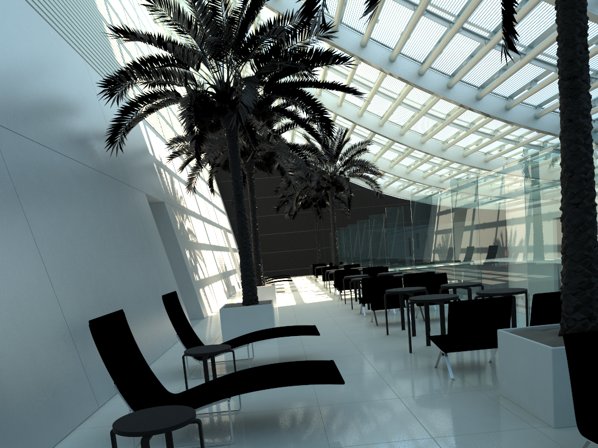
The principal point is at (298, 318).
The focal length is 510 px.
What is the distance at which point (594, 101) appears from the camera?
1431 centimetres

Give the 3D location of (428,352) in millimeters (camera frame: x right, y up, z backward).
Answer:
(1836, -472, -7192)

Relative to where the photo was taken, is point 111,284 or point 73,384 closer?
point 73,384

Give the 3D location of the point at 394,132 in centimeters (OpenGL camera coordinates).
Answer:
(401, 784, -2138)

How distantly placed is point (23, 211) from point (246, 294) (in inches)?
195

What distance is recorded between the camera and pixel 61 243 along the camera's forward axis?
616cm

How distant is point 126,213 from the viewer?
9.46 m

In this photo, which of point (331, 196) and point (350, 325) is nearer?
point (350, 325)

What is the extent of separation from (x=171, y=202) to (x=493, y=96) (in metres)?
10.2

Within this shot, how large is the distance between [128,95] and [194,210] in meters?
5.80

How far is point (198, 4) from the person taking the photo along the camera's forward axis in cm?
839

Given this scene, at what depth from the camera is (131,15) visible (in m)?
18.7

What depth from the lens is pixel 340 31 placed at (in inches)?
593

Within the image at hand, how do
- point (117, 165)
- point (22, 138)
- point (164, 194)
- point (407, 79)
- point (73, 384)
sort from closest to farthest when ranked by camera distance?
point (73, 384) < point (22, 138) < point (117, 165) < point (164, 194) < point (407, 79)

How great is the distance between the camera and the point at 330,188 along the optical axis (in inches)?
873

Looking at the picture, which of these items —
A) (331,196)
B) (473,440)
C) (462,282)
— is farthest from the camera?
(331,196)

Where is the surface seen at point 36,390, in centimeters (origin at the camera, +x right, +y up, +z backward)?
(-238, -65, -461)

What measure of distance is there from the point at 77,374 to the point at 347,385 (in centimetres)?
296

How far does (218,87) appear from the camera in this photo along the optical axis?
9592 mm

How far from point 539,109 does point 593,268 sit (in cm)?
1369

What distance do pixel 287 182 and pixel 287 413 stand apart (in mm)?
13334

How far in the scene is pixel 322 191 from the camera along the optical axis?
2345cm

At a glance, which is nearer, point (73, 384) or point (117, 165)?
point (73, 384)
